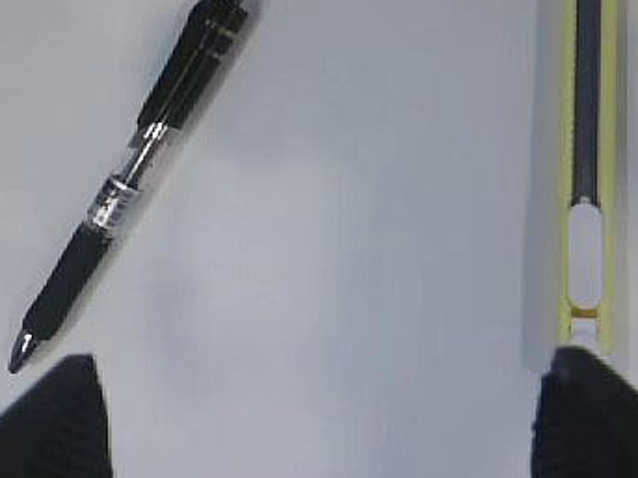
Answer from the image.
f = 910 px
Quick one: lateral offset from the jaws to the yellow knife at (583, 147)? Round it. 8 centimetres right, roughly.
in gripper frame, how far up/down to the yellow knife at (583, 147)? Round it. You'd move 2 centimetres down.
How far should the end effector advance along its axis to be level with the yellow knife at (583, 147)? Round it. 13 centimetres from the fingertips.
